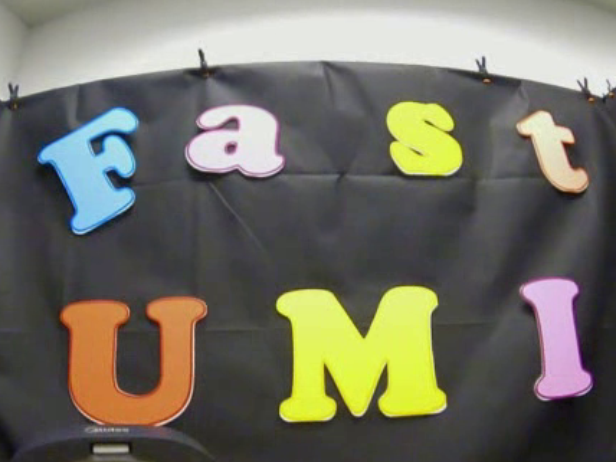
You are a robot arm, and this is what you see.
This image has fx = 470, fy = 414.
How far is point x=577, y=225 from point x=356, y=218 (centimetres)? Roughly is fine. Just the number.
53
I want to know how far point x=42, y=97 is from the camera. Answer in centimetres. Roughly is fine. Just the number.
106
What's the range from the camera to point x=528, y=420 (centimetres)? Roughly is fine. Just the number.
77
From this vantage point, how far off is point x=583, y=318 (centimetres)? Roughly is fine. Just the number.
85
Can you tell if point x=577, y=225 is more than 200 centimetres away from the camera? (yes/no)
no
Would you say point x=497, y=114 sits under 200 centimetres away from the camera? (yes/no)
yes
